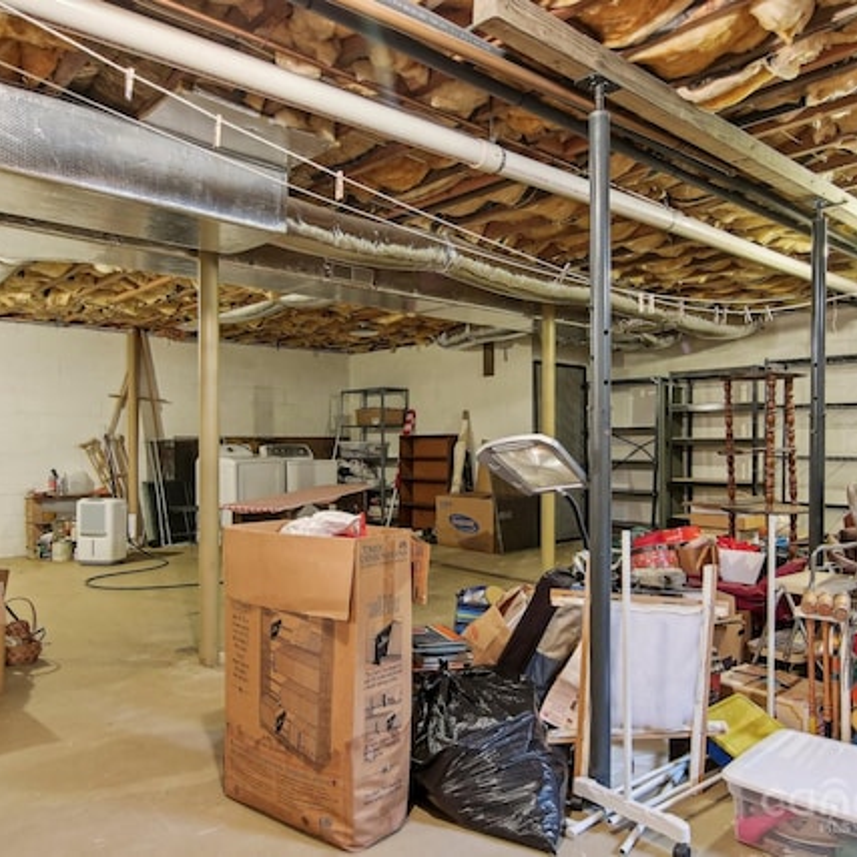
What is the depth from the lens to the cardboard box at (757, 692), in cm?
285.9
